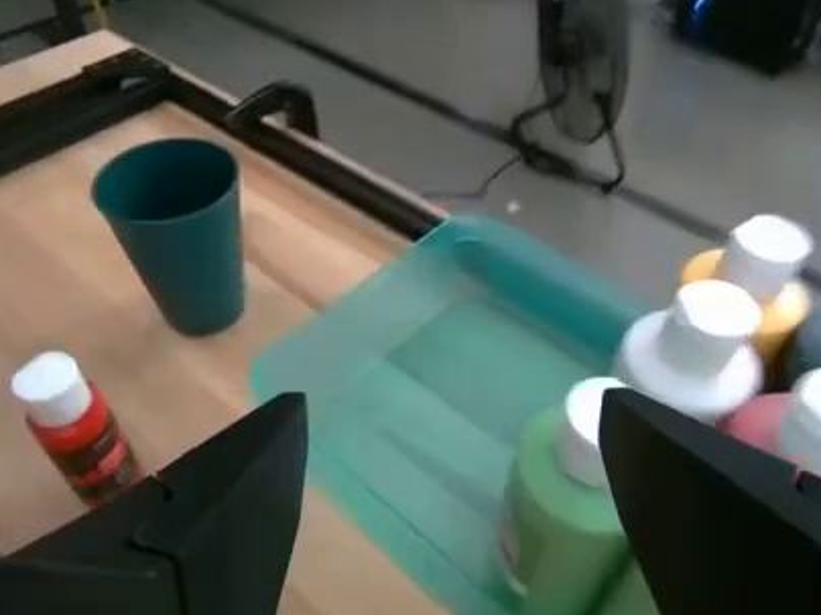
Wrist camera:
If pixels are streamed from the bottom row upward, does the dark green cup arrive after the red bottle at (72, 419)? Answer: yes
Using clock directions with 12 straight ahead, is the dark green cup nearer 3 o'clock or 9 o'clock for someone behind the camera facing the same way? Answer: 9 o'clock
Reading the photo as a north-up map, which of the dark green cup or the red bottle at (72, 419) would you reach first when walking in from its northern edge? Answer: the dark green cup
